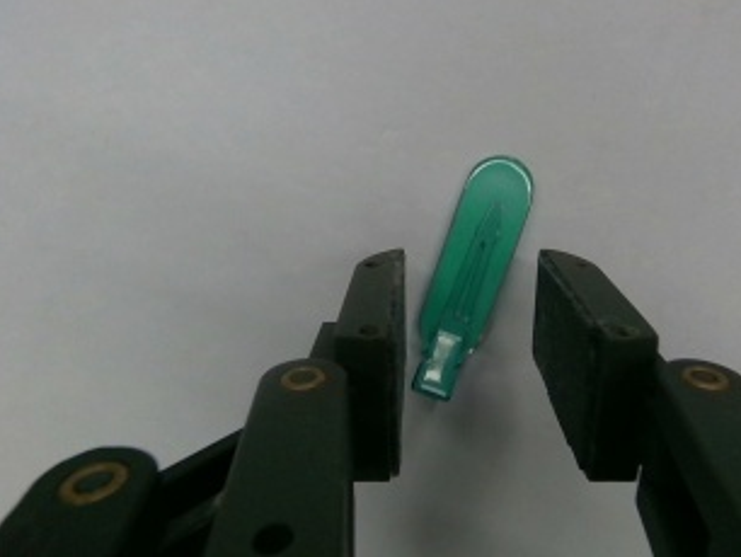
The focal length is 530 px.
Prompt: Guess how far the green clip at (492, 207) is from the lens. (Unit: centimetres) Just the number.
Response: 12

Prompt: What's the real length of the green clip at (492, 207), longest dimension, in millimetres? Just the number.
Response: 55

